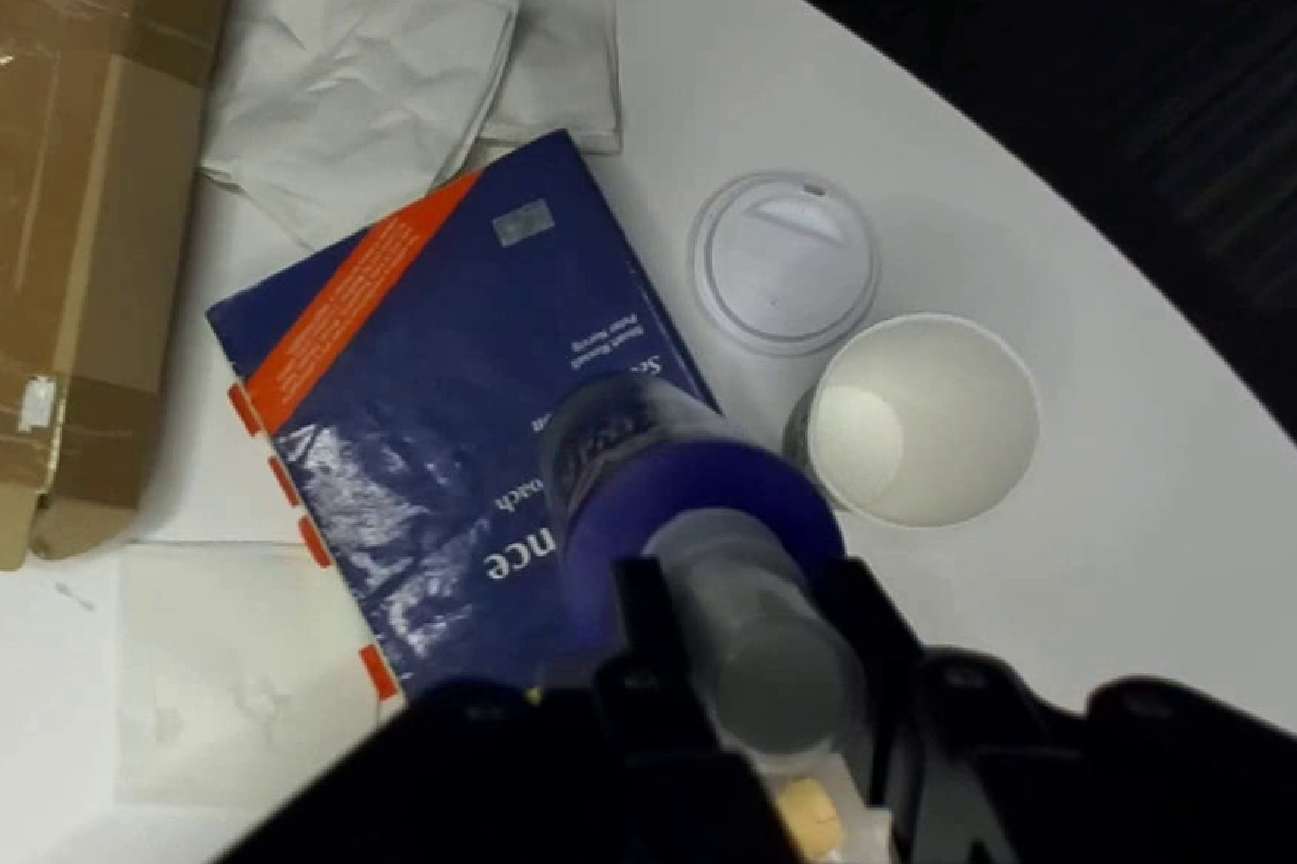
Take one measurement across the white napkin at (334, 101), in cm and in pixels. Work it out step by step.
True size ≈ 12.9 cm
Edges: (219, 75), (475, 134)
Size in pixels = √((475 − 219)² + (134 − 75)²) = 263 px
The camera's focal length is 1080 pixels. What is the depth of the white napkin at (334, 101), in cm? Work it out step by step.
Distance from the camera = focal length × true size ÷ size in pixels = 1080 × 12.9 ÷ 263 = 53.0 cm
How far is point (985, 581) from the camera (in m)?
0.524
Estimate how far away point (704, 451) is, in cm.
19.2
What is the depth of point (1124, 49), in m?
1.309
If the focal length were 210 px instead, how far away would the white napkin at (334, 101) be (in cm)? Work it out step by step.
Distance from the camera = focal length × true size ÷ size in pixels = 210 × 12.9 ÷ 263 = 10.3 cm
